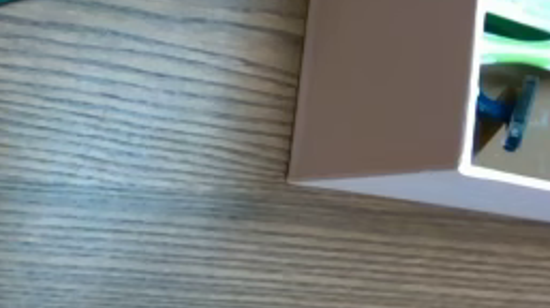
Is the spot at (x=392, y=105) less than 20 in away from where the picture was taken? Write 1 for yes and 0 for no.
1
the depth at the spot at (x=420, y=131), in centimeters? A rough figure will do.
It's about 21 cm away.
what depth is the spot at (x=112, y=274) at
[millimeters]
253 mm, roughly.
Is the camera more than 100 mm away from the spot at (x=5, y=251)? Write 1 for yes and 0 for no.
1
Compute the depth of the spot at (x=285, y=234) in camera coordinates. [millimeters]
The camera is 283 mm from the spot at (x=285, y=234).
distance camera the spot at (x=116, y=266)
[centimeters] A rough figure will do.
About 25 cm from the camera.
